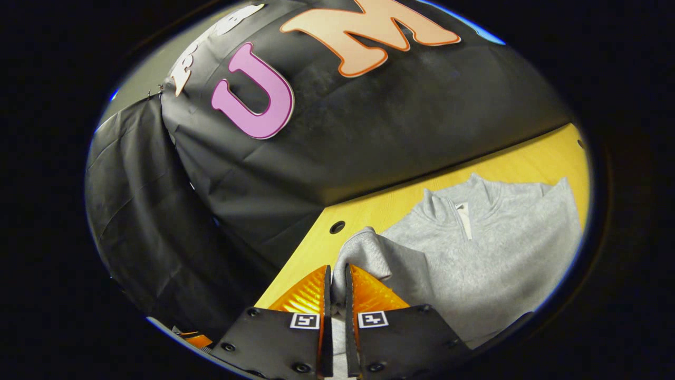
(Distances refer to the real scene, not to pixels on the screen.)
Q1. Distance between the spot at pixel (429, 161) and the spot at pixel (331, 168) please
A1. 25.6 centimeters.

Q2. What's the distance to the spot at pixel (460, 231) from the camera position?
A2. 21.8 centimeters.

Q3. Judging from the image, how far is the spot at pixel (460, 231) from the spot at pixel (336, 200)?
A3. 39.4 centimeters.

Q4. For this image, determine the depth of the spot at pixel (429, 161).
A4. 35.9 centimeters.

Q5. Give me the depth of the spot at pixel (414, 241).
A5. 26.9 centimeters.

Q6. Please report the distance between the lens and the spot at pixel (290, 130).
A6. 40.5 centimeters.

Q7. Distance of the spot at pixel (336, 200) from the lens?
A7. 55.3 centimeters.

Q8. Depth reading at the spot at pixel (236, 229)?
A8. 63.9 centimeters.

